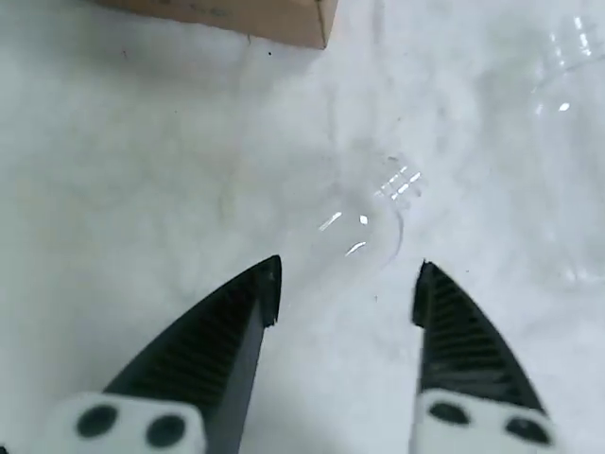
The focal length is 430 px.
What's the range from the camera to point 170,340?
About 0.097 m
Could you estimate how far point 579,254 is from the camera?
About 0.181 m
Measured from the camera, is point 209,61 farther than point 187,435?
Yes
Report the depth value at point 558,280.
About 0.182 m
depth from camera for point 93,214
About 0.201 m
Let me know the depth of point 360,309.
About 0.191 m
dist point 360,309 to point 558,280?
About 0.085 m
